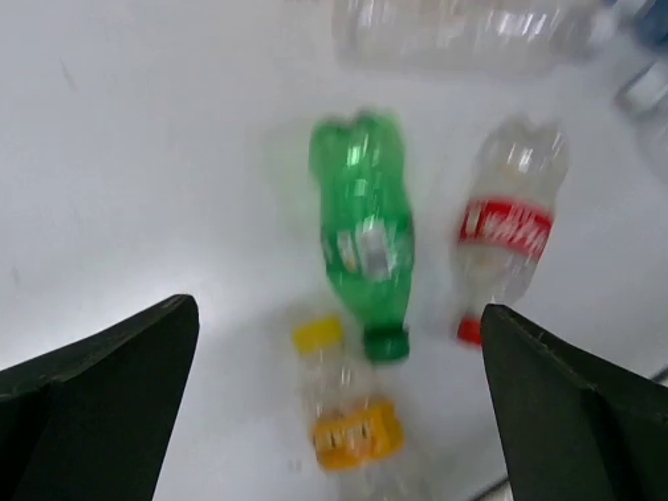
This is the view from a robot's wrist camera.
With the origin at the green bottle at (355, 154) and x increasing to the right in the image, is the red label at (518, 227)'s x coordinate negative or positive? Positive
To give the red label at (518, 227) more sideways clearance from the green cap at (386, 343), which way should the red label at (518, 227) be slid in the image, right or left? Right
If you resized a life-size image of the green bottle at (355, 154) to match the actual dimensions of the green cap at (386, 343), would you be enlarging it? No
